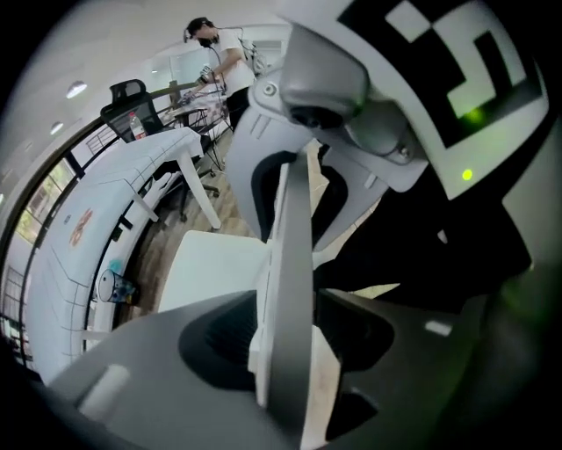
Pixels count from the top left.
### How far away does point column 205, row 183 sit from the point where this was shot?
126.2 centimetres

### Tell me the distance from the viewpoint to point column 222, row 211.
107.8 centimetres

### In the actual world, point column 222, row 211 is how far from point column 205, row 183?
49.1 centimetres

